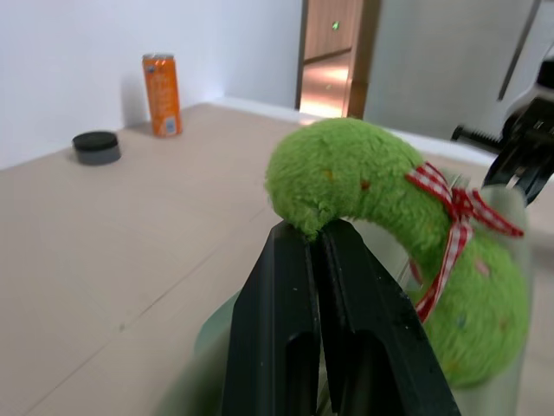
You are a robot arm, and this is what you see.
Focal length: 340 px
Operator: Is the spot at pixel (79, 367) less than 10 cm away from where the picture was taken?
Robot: No.
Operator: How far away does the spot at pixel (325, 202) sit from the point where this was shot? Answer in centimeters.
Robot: The spot at pixel (325, 202) sits about 8.5 cm away.
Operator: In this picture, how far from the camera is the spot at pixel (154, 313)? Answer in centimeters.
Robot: That's 28.9 cm.
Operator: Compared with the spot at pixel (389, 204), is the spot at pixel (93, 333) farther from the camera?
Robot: Yes.
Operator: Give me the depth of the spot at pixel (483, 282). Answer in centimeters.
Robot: I'd estimate 9.1 cm.
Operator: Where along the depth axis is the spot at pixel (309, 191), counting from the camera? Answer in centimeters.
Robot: 8.4 cm from the camera.
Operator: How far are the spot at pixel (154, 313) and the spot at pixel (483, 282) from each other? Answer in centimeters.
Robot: My estimate is 26.5 cm.
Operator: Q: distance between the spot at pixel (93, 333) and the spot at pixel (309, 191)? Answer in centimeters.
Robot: About 26.4 cm apart.
